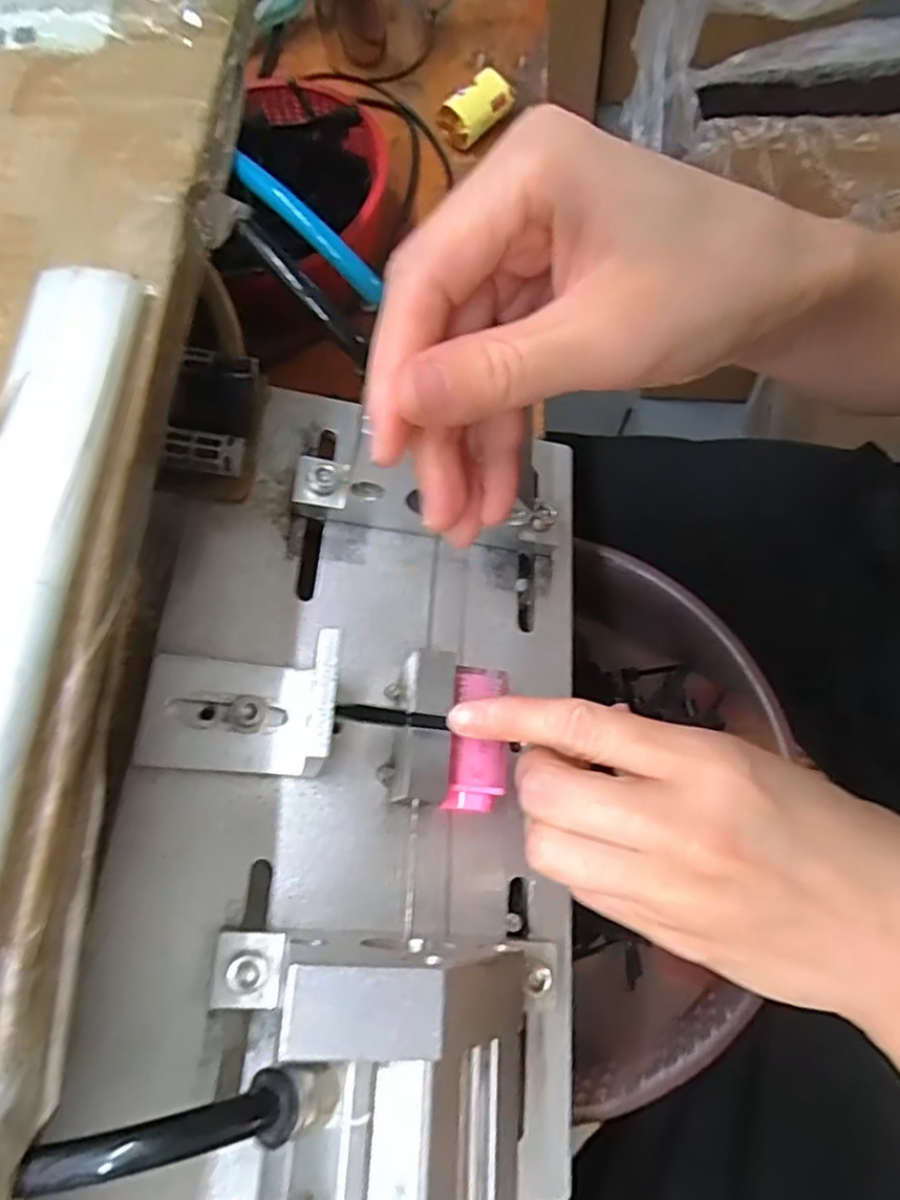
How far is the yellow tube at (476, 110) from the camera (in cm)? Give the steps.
Opposite edges: (446, 137), (509, 82)
Physical size: about 4.8 cm
Size in the image = sqrt((509 - 446)^2 + (137 - 82)^2) = 84 px
Focal length: about 690 px
Distance = focal length * physical size / size in the image = 690 * 4.8 / 84 = 39.4 cm
